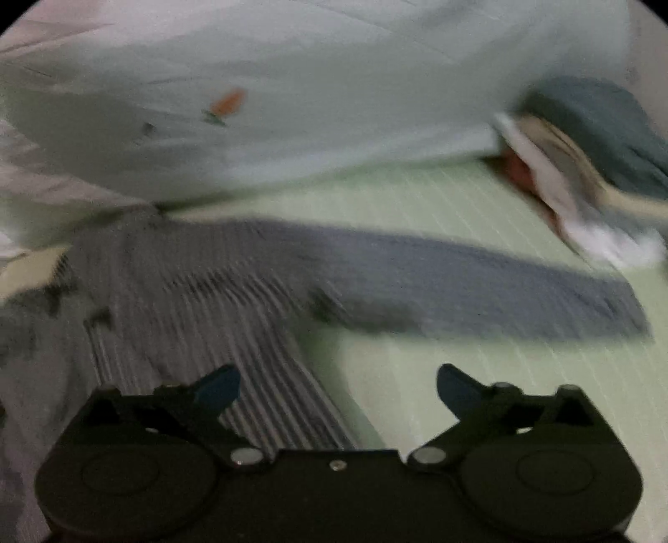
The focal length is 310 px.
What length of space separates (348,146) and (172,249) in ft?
0.948

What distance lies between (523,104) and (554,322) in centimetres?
41.3

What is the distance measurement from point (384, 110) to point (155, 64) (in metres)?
0.315

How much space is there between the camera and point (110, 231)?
0.317 m

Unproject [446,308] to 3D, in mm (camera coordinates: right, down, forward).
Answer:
(80, 13, 228)

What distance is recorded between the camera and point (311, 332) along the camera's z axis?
24.5cm

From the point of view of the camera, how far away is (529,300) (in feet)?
0.781

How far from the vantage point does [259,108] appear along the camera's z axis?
0.348 metres

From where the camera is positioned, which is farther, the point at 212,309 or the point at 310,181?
the point at 310,181

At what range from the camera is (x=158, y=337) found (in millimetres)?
226

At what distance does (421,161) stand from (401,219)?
16.3 centimetres

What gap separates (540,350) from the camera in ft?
0.729

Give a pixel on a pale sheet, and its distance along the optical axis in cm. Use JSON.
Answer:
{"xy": [334, 84], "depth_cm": 34.1}

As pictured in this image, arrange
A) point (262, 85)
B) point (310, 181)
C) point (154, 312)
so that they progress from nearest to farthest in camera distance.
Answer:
1. point (154, 312)
2. point (262, 85)
3. point (310, 181)

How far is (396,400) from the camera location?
207mm

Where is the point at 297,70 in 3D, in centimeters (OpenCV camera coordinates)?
(-5.2, -26.6, 30.9)

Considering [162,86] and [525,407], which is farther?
[162,86]

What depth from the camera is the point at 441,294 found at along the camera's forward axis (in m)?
0.237
